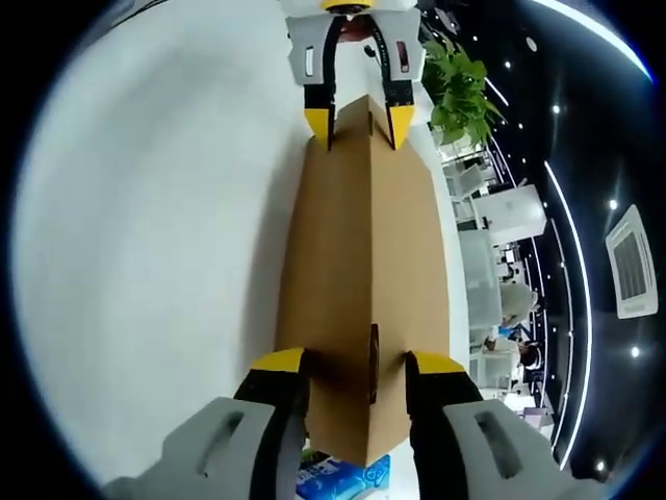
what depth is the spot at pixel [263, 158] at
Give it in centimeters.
~18.9 centimeters
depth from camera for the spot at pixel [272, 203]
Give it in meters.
~0.188 meters
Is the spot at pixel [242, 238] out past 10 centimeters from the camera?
yes
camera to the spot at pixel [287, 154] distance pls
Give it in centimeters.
~21.4 centimeters
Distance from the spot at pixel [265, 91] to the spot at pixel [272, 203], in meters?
~0.158 meters
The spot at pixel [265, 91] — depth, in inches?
~7.9 inches
